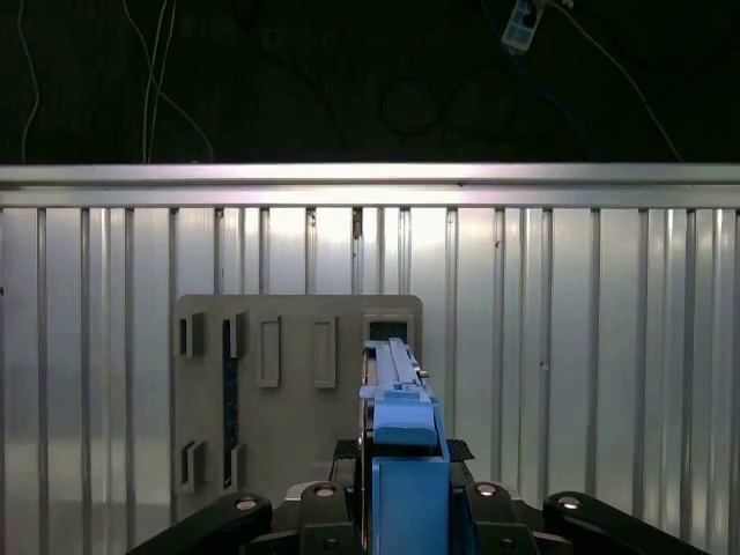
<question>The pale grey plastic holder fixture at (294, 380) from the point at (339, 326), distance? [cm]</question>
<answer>5.9</answer>
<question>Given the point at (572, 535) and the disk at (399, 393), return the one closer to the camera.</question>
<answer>point at (572, 535)</answer>
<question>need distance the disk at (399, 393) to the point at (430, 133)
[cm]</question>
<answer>116.1</answer>
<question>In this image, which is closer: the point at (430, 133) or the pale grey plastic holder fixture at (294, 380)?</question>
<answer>pale grey plastic holder fixture at (294, 380)</answer>
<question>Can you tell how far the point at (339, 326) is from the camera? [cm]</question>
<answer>38.0</answer>
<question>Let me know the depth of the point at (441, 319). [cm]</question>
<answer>38.7</answer>
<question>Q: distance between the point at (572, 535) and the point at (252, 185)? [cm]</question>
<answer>35.3</answer>
